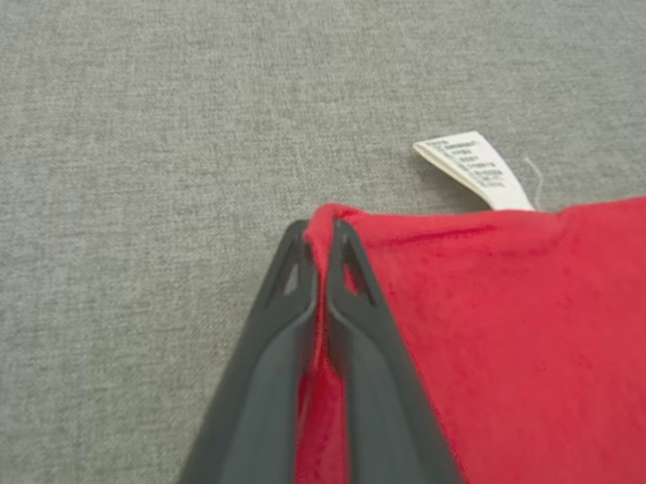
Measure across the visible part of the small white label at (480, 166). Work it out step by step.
Physical size ≈ 3.0 cm
Edges: (441, 138), (530, 203)
Apparent size = √((530 - 441)² + (203 - 138)²) = 110 px
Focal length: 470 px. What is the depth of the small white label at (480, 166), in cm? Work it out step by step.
Distance from the camera = focal length × physical size / apparent size = 470 × 3.0 / 110 = 12.8 cm
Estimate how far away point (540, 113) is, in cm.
14.8
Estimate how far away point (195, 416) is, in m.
0.103
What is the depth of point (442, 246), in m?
0.123
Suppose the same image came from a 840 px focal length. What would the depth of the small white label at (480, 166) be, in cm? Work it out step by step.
Distance from the camera = focal length × physical size / apparent size = 840 × 3.0 / 110 = 22.9 cm
